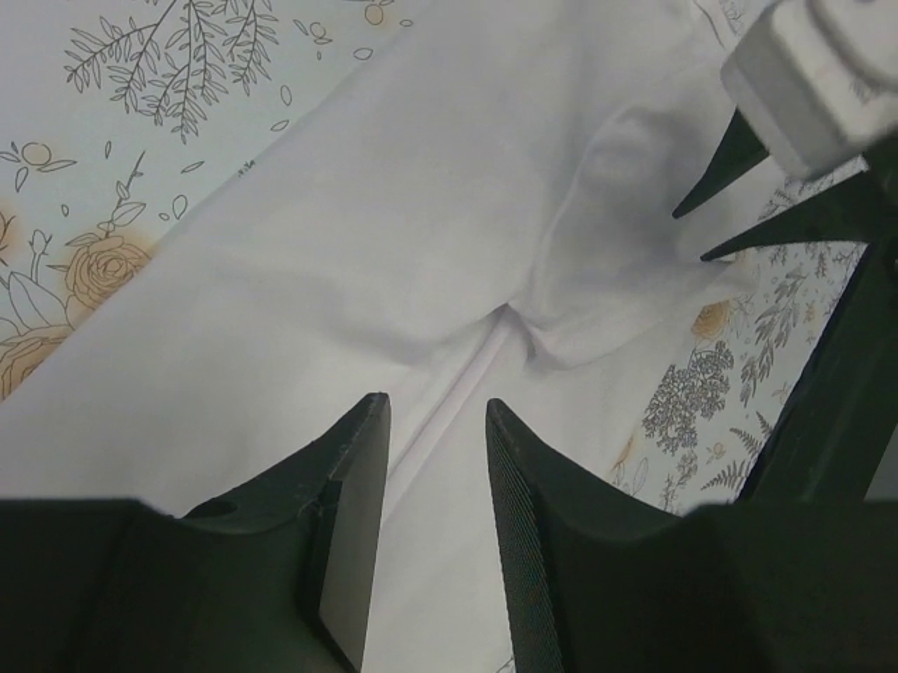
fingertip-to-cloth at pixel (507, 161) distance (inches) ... 6.0
